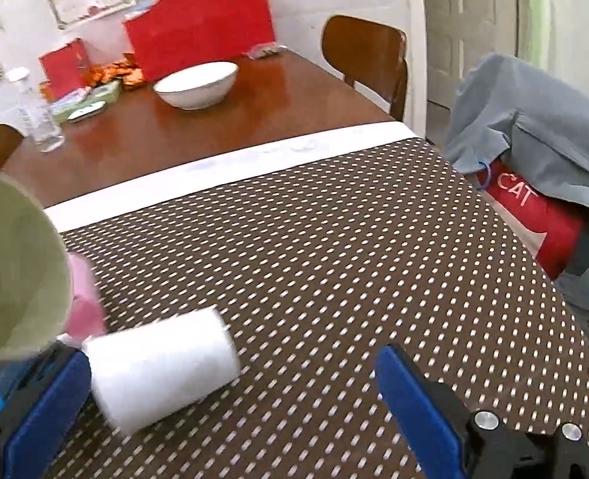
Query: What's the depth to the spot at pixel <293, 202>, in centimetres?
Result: Somewhere near 38.4 centimetres.
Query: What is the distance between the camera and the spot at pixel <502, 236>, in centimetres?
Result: 31.1 centimetres.
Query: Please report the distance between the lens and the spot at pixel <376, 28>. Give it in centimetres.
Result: Depth: 75.9 centimetres.
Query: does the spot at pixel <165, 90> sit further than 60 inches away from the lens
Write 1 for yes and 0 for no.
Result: 0
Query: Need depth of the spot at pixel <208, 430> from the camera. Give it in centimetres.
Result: It's roughly 21.1 centimetres from the lens.
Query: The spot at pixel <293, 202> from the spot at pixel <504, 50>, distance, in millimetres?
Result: ~2093 millimetres
